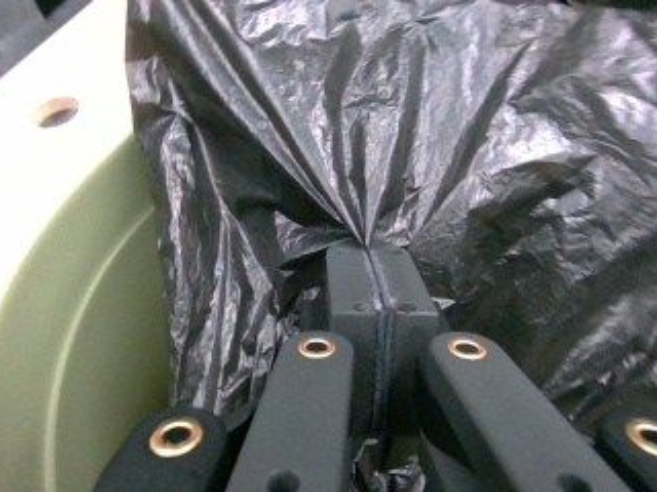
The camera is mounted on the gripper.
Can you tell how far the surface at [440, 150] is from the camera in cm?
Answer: 12.9
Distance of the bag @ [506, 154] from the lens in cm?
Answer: 12.9
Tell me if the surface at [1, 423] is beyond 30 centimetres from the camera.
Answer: Nope.
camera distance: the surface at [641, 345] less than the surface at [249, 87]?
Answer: Yep.
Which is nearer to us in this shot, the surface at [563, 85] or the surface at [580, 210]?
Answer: surface at [580, 210]
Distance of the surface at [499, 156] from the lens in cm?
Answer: 12.8
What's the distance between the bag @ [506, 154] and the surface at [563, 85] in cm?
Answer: 4.1
